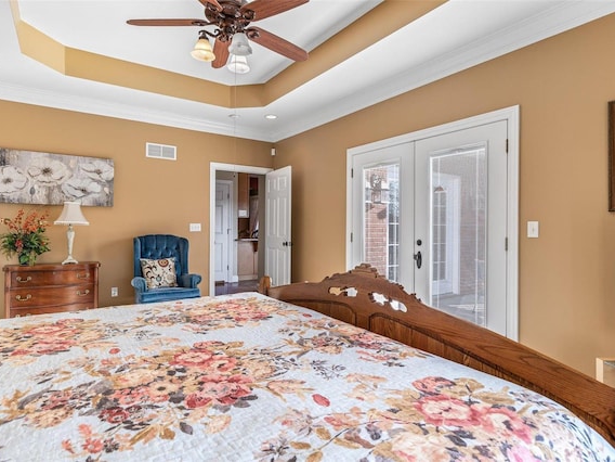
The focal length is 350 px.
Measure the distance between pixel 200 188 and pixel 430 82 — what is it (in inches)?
124

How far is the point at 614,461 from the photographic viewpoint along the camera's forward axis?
32.3 inches

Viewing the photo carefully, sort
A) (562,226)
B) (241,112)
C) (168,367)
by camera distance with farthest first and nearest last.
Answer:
(241,112) > (562,226) > (168,367)

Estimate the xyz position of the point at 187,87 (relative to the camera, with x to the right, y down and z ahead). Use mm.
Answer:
(-1373, -1645, 3995)

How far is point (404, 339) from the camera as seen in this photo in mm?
1523

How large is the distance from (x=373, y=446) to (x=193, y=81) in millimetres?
4205

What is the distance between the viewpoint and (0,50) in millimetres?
2843

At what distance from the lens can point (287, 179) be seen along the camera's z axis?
15.5 ft

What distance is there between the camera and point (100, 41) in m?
3.21

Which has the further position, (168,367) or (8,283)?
(8,283)

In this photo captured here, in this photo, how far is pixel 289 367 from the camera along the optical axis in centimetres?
113

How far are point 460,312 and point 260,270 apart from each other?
13.9ft

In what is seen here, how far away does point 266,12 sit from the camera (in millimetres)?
2002

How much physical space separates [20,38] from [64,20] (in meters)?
0.37

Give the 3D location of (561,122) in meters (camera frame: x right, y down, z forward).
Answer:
(1.64, -0.70, 2.28)

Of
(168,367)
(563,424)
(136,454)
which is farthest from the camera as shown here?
(168,367)

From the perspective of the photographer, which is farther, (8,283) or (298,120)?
(298,120)

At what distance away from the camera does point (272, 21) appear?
2866 mm

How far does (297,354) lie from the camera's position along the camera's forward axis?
125 cm

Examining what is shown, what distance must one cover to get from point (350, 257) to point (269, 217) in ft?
5.71

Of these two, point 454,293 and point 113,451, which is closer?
point 113,451

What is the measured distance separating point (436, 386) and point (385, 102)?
3.13 m

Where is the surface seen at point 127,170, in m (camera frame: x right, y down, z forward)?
(-2.22, -0.74, 4.29)
